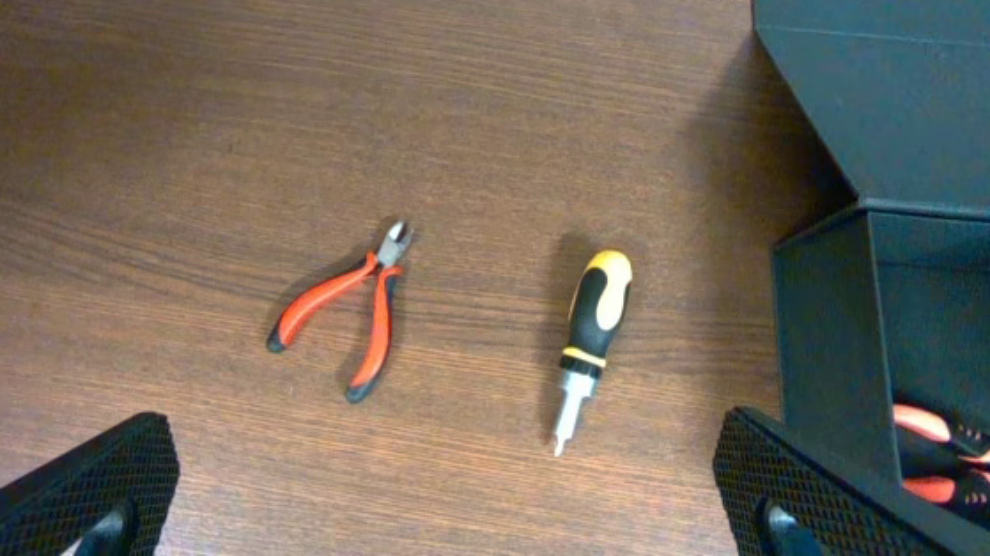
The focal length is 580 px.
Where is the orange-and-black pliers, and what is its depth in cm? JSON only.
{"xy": [379, 261], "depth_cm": 34.9}
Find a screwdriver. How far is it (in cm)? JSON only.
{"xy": [599, 301], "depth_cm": 32.4}
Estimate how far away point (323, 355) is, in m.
0.34
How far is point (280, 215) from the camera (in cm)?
36.7
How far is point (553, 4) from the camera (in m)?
0.42
